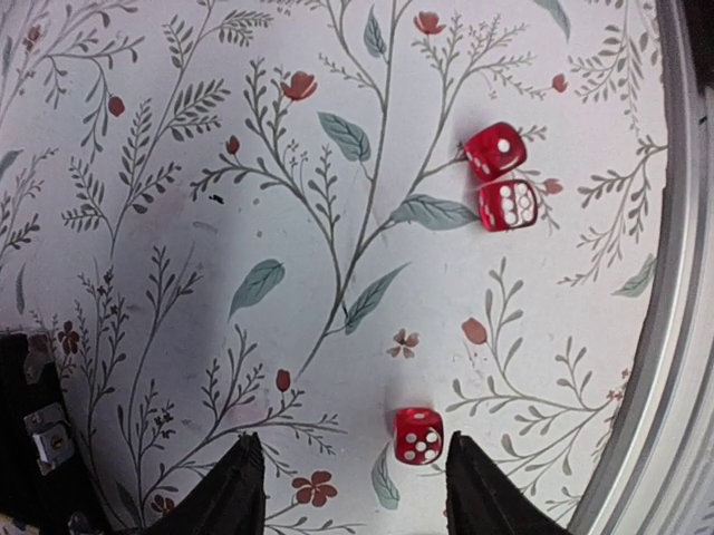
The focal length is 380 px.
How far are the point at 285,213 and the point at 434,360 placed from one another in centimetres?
7.3

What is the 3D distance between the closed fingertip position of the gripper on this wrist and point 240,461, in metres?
0.032

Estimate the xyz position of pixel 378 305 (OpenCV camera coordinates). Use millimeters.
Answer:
(8, 15, 129)

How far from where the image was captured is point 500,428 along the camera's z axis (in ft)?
0.424

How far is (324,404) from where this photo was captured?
0.428 ft

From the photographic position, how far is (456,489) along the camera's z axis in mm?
82

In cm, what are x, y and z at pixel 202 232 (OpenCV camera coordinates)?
(-5.5, -1.1, 13.0)

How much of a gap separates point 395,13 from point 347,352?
13.0 cm

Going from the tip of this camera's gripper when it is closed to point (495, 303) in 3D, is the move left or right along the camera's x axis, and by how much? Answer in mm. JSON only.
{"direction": "right", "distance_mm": 50}

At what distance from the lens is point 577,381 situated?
0.420 ft

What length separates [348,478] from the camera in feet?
0.430

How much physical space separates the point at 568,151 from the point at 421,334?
3.54 inches

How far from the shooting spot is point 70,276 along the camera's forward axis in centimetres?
13.2

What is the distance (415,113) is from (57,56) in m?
0.176

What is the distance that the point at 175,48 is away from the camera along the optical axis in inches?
5.05

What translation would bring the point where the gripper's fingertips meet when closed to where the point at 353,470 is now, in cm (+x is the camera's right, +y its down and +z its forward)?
(-0.1, 2.8, 3.7)

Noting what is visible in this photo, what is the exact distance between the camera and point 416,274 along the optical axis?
0.129m

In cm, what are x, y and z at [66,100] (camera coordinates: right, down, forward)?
(-13.3, -7.4, 13.0)

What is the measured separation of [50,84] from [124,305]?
0.388ft

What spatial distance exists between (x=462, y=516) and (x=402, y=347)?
6.3 centimetres

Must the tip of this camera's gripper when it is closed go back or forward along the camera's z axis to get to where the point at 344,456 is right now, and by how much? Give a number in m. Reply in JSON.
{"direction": "forward", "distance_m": 0.037}

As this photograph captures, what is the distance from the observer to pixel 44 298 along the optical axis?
13.2cm
